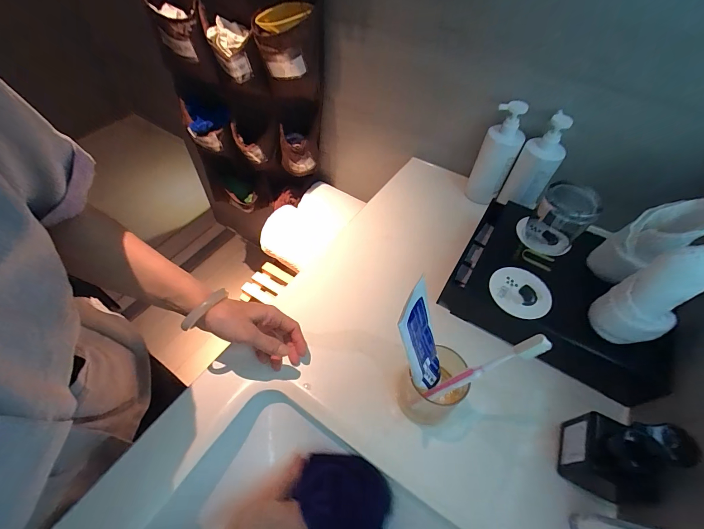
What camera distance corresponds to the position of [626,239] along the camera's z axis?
0.435 meters

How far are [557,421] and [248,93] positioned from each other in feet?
2.874

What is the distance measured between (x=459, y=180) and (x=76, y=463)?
0.761m

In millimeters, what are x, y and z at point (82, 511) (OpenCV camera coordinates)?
(-308, 281, 366)

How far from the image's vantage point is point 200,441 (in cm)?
39.7

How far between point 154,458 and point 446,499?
36.7cm

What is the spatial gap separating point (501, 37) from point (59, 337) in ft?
2.192

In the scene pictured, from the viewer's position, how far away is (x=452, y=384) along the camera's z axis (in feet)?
1.208

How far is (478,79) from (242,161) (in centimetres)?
64.9

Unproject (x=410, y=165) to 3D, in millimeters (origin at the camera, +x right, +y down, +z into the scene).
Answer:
(130, -219, 715)

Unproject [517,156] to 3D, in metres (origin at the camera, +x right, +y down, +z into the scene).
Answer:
(0.294, -0.192, 0.571)

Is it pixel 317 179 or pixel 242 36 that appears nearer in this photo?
pixel 242 36

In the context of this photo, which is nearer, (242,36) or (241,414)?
(241,414)

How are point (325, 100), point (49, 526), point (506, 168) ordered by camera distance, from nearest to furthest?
point (49, 526) → point (506, 168) → point (325, 100)

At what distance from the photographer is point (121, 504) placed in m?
0.384

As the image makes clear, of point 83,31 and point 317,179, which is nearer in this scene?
point 317,179

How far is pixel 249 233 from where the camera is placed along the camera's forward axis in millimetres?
1637

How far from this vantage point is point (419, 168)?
715 millimetres

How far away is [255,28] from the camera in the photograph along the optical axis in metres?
0.643

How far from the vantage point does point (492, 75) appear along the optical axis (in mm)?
567

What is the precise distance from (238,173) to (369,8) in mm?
592

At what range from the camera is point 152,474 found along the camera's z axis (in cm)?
40.6

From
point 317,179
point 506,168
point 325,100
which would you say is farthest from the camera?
point 317,179
